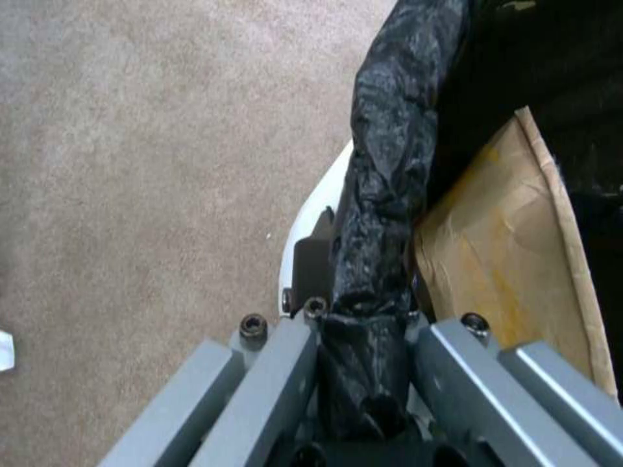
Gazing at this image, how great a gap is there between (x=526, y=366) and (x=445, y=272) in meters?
0.09

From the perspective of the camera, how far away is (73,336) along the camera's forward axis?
353mm

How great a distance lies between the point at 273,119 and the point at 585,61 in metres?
0.44

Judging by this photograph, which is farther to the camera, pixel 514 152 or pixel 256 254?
pixel 256 254

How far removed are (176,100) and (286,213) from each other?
22.3cm

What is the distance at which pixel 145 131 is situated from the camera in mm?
470

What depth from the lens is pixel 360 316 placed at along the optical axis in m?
0.09

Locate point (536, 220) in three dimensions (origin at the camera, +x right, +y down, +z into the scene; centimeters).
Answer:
(9.9, -0.3, 13.9)

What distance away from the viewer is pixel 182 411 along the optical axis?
0.07m

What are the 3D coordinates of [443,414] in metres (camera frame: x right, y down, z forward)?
(0.036, 0.038, 0.087)

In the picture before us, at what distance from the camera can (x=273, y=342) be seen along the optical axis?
0.09 metres

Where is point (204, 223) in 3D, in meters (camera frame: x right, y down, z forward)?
(-0.148, -0.008, 0.441)

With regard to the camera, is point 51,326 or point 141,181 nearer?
point 51,326

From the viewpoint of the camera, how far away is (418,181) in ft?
0.33

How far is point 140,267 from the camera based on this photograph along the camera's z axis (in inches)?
15.69

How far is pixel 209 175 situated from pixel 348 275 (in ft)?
1.36

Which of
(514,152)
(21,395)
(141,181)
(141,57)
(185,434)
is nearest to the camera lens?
(185,434)

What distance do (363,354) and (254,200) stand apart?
40.5 cm

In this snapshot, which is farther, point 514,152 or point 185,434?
point 514,152

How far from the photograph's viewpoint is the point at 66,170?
0.42 meters

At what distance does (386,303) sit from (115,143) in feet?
1.56

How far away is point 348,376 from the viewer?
87 mm

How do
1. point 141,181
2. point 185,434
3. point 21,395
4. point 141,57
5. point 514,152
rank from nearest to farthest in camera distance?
1. point 185,434
2. point 514,152
3. point 21,395
4. point 141,181
5. point 141,57
